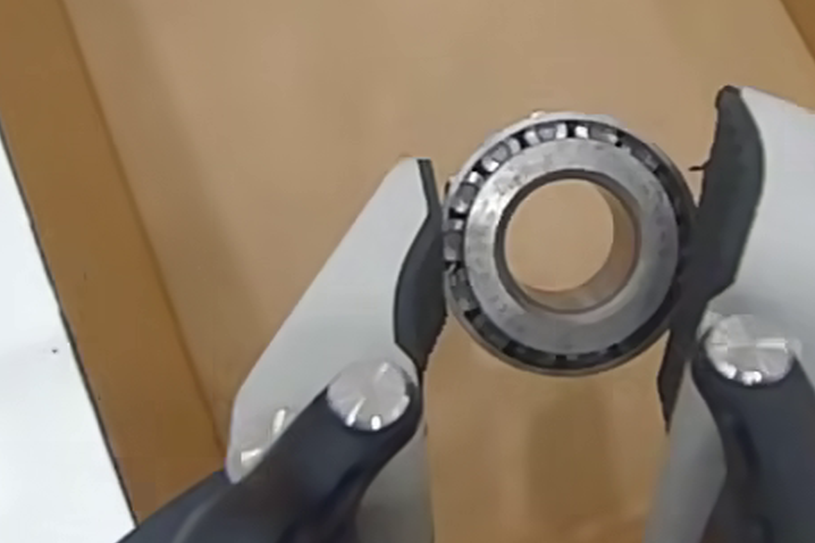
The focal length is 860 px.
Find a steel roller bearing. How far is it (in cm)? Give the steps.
Pixel: (583, 327)
Edges: (536, 371), (588, 115)
Size in pixels = sqrt((588 - 536)**2 + (371 - 115)**2) = 261 px
Actual size ~ 3.7 cm
Distance = focal length * actual size / size in pixels = 860 * 3.7 / 261 = 12.2 cm
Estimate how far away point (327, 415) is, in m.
0.084
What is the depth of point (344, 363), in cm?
9.3
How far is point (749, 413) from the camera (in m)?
0.080
